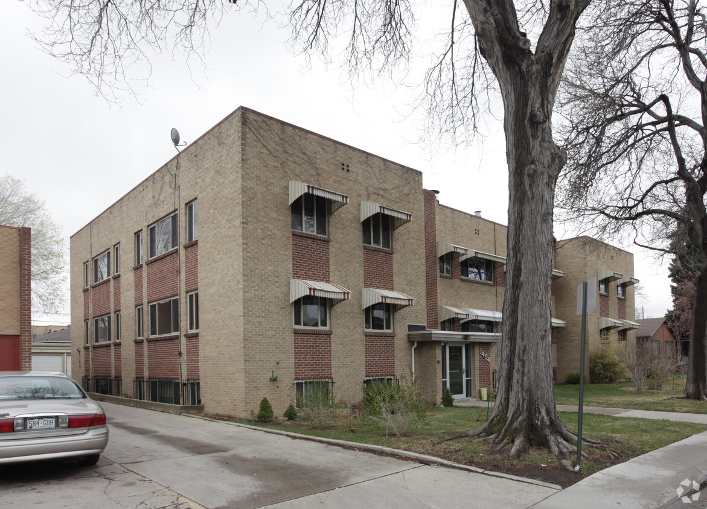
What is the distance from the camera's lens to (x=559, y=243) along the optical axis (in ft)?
106

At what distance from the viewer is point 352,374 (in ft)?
56.1

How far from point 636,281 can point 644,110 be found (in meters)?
20.2

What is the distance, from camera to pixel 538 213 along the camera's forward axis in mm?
9453

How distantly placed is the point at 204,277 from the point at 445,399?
8837 millimetres

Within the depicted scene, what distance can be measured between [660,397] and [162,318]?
57.7ft

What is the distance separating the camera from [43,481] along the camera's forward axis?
7.15 meters

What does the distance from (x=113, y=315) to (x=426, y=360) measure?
522 inches

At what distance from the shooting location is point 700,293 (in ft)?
62.1

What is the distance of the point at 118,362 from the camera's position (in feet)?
74.4

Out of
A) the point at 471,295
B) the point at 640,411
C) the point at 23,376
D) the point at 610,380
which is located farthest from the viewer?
the point at 610,380

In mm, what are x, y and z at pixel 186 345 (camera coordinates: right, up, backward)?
(-5120, -2811, -17016)

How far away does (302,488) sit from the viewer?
271 inches

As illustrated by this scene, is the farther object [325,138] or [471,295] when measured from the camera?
[471,295]

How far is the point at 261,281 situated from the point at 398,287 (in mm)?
5934

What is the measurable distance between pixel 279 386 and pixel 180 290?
16.5 ft

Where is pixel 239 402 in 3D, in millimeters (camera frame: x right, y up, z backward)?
(-2900, -3787, -14148)

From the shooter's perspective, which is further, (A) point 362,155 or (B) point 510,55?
(A) point 362,155

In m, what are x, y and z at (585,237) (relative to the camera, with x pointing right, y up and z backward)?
(10.32, 0.74, -24.64)

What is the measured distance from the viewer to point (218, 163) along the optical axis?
15.9 m

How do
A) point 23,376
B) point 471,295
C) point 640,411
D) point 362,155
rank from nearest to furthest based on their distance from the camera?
point 23,376, point 640,411, point 362,155, point 471,295

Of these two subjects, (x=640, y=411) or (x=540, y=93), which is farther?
(x=640, y=411)

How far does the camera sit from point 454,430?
1080 centimetres
